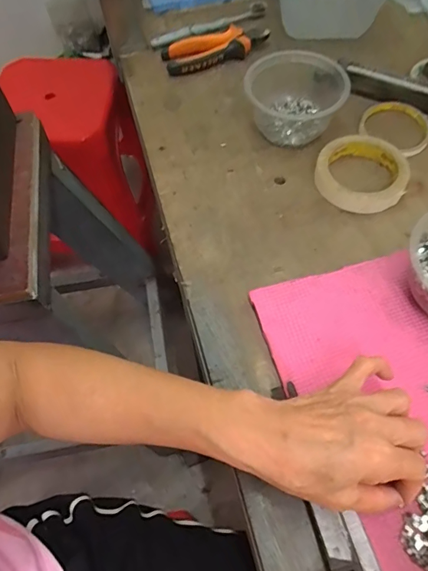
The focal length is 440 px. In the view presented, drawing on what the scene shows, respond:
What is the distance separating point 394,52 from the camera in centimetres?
60.7

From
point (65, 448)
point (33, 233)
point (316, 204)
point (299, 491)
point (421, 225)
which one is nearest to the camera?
point (299, 491)

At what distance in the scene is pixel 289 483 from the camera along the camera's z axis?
0.942 feet

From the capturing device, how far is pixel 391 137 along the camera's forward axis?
1.726ft

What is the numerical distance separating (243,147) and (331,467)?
37.6cm

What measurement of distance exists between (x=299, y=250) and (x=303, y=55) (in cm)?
22.9

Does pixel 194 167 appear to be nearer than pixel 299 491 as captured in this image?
No

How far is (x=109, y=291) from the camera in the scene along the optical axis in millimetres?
1249

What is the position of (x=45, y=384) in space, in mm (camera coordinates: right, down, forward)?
(-126, 74, 329)

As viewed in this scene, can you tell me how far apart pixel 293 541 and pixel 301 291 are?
0.680 feet

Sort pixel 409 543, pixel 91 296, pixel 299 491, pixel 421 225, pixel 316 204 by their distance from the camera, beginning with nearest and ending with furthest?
pixel 299 491
pixel 409 543
pixel 421 225
pixel 316 204
pixel 91 296

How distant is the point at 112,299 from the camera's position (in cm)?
125.3

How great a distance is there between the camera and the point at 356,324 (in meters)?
0.40

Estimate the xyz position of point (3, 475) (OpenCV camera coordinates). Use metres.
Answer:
(-0.445, 0.401, 0.934)

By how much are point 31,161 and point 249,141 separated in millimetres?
289

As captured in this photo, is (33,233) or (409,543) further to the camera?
(33,233)

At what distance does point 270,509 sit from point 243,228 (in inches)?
10.53

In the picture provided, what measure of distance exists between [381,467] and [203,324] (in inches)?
7.79

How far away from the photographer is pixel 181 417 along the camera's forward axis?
0.31 metres

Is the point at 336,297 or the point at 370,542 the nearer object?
the point at 370,542

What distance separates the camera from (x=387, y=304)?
1.354 ft

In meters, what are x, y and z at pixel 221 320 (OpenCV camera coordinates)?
(0.008, 0.034, 0.423)

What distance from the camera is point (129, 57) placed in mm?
614
